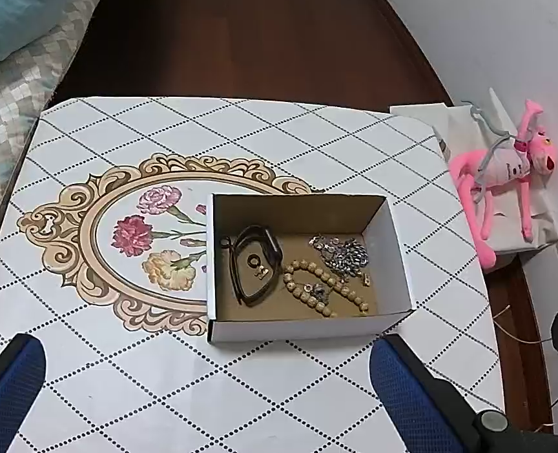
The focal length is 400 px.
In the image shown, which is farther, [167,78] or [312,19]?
[312,19]

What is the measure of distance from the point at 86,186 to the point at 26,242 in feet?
0.316

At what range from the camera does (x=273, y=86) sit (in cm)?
122.5

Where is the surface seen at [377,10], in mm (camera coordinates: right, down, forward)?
(515, -1019, 1670)

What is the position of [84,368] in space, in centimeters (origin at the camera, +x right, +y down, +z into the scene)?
(-17.5, 13.5, 31.8)

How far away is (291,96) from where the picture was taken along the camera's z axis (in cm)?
121.6

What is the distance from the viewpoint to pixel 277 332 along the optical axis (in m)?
0.339

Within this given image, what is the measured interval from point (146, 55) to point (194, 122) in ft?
3.009

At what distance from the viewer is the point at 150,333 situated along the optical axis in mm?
350

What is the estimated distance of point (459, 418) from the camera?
75 millimetres

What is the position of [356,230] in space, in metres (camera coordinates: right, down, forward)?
(0.087, 0.005, 0.440)

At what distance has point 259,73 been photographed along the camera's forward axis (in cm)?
125.0

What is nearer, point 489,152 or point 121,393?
point 121,393

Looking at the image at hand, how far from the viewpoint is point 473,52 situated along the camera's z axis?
41.82 inches

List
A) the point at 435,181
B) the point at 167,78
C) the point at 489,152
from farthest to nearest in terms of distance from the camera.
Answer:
1. the point at 167,78
2. the point at 489,152
3. the point at 435,181

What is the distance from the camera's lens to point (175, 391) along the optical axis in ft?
1.075

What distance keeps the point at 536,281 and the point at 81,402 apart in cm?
103.3

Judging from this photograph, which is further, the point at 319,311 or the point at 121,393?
the point at 319,311

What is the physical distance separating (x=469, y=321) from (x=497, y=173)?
0.574 m

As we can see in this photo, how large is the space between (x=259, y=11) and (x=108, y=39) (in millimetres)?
628

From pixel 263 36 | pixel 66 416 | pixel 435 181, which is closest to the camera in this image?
pixel 66 416

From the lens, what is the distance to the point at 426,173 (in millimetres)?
519

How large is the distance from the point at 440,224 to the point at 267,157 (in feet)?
0.776
